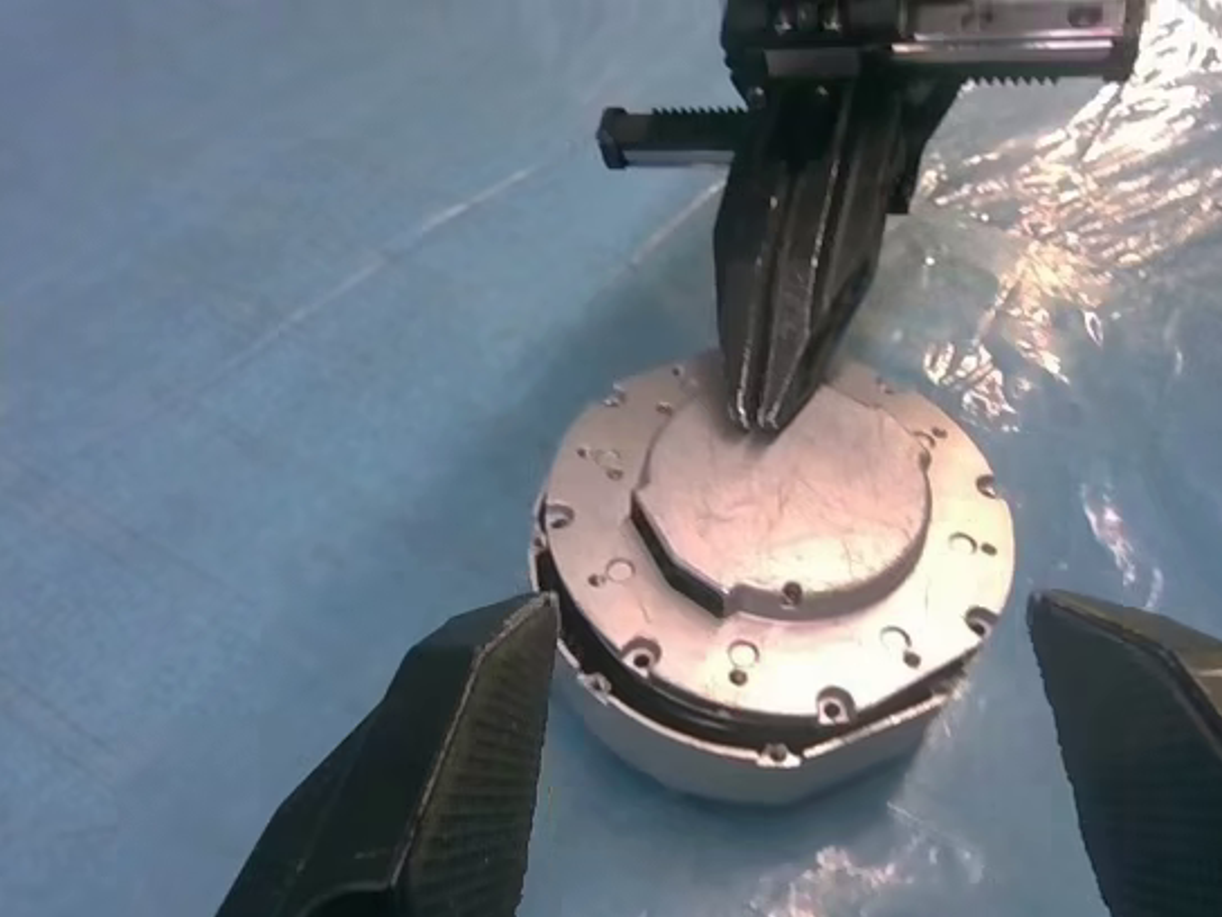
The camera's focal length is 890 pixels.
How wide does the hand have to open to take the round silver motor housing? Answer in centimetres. around 8.9cm
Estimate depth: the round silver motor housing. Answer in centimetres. around 15.5cm
